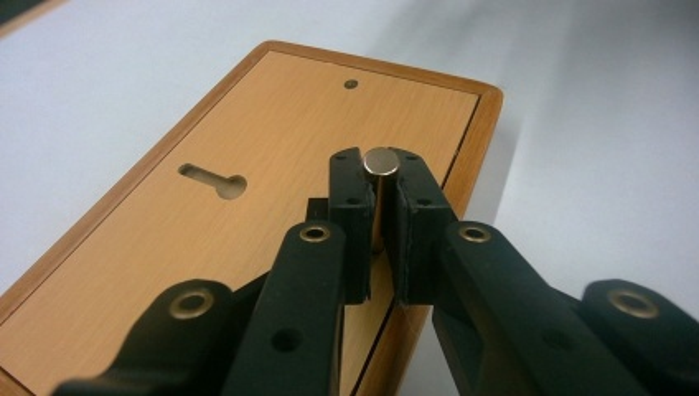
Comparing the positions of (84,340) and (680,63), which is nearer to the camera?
(84,340)

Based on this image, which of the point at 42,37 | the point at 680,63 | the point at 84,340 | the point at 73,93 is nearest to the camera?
the point at 84,340

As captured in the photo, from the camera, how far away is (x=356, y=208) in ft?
0.262

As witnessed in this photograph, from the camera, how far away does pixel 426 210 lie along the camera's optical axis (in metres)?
0.078

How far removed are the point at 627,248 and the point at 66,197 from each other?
23.8 centimetres

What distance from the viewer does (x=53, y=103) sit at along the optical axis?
226 mm

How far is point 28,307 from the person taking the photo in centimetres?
11.3

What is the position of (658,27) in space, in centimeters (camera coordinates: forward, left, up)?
(19.0, -16.5, 9.1)

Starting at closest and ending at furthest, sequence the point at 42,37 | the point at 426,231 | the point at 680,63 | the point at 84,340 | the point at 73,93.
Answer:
the point at 426,231, the point at 84,340, the point at 680,63, the point at 73,93, the point at 42,37

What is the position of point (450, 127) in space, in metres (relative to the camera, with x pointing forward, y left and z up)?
(0.135, -0.038, 0.027)

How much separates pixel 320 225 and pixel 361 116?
0.259 ft

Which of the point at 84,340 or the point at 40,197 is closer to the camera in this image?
the point at 84,340

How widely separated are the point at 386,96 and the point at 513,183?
63mm

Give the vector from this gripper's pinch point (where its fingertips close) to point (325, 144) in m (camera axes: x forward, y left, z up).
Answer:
(0.027, 0.014, 0.016)

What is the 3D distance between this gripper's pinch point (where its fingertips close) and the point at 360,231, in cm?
2.9

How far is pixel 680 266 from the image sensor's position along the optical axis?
11.5 centimetres

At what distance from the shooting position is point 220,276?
0.344 feet

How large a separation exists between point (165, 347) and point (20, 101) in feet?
0.901

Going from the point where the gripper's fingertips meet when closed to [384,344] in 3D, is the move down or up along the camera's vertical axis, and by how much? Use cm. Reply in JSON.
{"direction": "down", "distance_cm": 4.5}

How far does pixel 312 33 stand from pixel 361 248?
19.4 centimetres

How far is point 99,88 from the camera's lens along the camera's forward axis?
229 millimetres

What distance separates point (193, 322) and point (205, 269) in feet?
0.203

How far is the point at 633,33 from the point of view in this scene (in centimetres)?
18.9

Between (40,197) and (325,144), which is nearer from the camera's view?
(325,144)

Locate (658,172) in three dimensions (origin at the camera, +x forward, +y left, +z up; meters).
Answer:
(0.137, -0.119, 0.010)

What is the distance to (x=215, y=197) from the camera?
129 mm

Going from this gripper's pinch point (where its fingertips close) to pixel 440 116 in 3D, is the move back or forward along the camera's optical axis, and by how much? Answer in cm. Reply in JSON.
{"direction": "forward", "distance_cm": 3.1}
